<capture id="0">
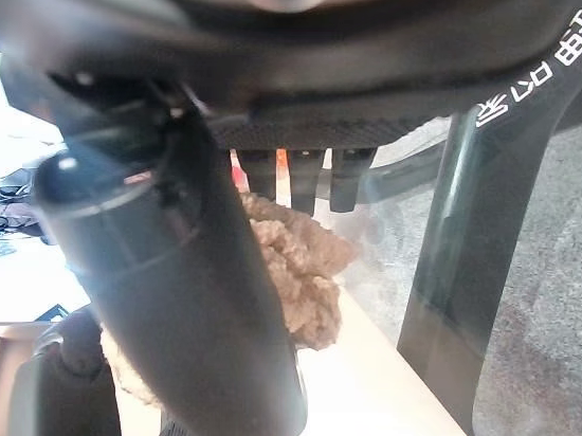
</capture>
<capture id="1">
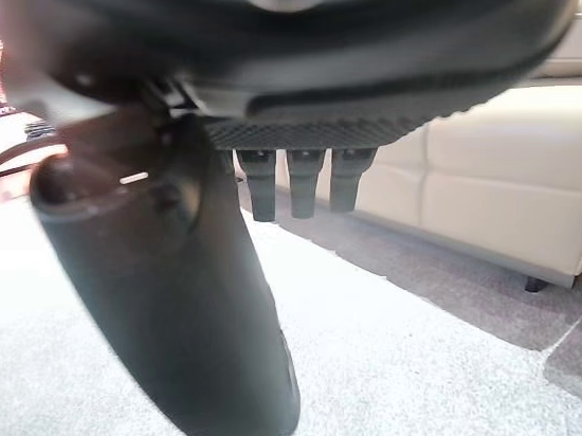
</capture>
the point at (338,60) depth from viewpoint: 5.1 centimeters.
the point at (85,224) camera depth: 4.9 centimeters.
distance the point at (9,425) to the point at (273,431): 74.6 centimeters.
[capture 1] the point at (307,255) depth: 89.5 centimeters.
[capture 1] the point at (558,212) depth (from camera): 45.4 centimeters.
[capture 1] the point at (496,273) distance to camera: 68.9 centimeters.
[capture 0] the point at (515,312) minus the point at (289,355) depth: 48.0 centimeters.
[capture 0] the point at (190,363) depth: 6.6 centimeters.
